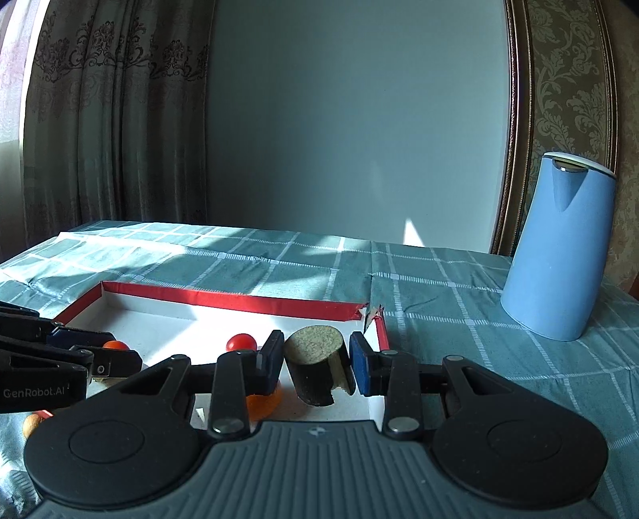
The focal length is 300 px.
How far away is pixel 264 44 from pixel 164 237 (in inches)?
37.93

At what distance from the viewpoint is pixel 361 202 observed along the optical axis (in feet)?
3.425

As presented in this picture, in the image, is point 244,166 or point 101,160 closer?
point 101,160

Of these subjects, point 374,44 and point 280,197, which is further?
point 280,197

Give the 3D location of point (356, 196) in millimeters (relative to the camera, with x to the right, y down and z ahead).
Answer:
(142, -251, 1044)

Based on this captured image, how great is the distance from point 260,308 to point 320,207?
2.847 feet

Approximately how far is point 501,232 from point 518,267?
1.710 feet

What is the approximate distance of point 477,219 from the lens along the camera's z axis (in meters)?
0.881

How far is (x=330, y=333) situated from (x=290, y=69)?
115.7cm

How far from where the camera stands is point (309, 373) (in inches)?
5.03

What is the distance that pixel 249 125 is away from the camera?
1.113 m

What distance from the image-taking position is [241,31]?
0.979m

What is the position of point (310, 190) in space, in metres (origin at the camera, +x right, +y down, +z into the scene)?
(-0.025, -0.289, 1.107)

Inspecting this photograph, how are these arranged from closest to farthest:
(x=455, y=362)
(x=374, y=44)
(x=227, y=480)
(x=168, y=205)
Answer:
(x=227, y=480) → (x=455, y=362) → (x=374, y=44) → (x=168, y=205)

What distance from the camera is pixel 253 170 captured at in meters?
1.175

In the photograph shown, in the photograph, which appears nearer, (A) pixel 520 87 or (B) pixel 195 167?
(A) pixel 520 87

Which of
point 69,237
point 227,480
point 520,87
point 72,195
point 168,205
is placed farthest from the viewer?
point 168,205

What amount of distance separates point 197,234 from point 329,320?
0.391m

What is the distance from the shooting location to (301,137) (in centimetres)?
104.8

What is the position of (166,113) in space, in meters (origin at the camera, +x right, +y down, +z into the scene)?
(-0.625, -0.635, 1.010)

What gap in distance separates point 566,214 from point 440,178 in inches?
27.15

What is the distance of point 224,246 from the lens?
511 mm

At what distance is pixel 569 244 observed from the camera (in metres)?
0.261
